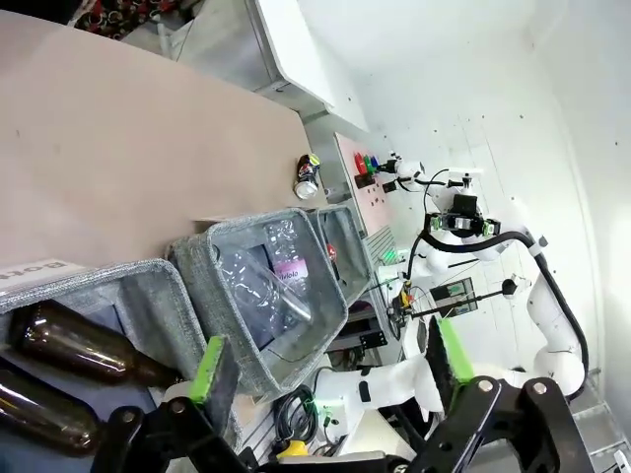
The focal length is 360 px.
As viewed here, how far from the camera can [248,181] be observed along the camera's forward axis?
682mm

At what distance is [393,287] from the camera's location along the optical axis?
221.9 centimetres

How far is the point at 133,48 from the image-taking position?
1.461 feet

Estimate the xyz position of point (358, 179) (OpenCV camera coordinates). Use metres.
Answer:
(0.242, -0.354, 2.009)

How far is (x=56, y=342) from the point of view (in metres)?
0.228

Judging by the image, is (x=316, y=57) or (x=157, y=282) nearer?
(x=157, y=282)

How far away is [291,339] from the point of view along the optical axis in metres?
0.605

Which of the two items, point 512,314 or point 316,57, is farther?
point 512,314

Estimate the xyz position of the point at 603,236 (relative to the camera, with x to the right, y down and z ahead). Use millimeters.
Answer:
(2825, -48, 2699)

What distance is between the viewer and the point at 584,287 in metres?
3.014

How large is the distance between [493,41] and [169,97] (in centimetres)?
359.8

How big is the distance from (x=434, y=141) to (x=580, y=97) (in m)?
1.537

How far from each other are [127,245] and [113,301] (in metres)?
0.074

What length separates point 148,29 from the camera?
5.557ft

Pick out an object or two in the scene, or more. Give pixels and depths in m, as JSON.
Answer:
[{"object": "black-silver can", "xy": [308, 176], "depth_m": 0.868}, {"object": "basket", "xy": [344, 241], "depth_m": 0.979}, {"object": "brown bottles", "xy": [80, 344], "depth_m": 0.248}]

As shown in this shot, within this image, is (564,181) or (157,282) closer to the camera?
(157,282)

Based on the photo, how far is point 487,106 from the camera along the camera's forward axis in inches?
120.95

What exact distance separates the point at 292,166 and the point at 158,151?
18.66 inches
